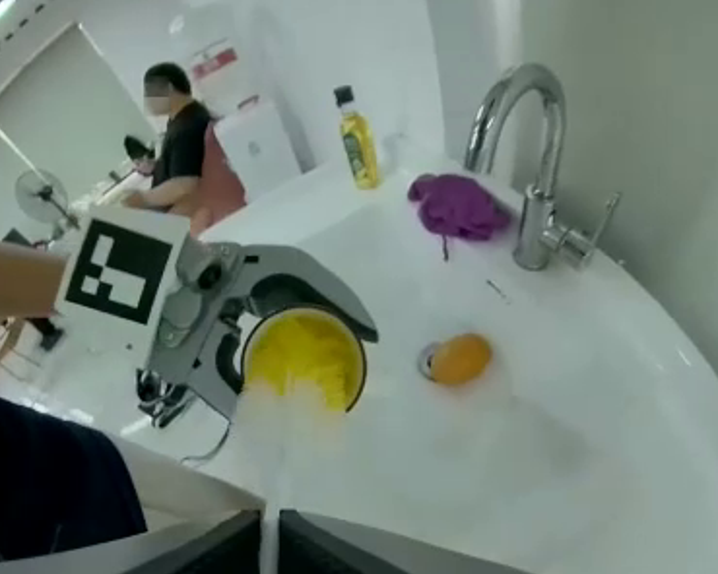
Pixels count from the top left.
Of the spot at pixel (86,202) and the spot at pixel (80,402), which one is farther from the camera?
=> The spot at pixel (86,202).
Report the depth value at the spot at pixel (167,346).
=> Approx. 16.2 cm.
What is the distance between the spot at pixel (443,278) and the spot at pixel (111,245), measured point to point?
=> Approx. 48.7 cm.
distance the spot at pixel (82,398) and the spot at pixel (80,402)
=> Approx. 3.8 cm.
How far is the spot at pixel (82,398) from me, looking through this camera?
=> Approx. 153.0 cm.
Along the viewing direction, how far away is the spot at pixel (443,278)?
=> Approx. 52.9 cm.
Which has the larger distance to the camera, the spot at pixel (111,245) or the spot at pixel (346,293)?
=> The spot at pixel (346,293).
How far is the spot at pixel (86,202) away from the spot at pixel (346,293)?
=> Approx. 478.1 cm.
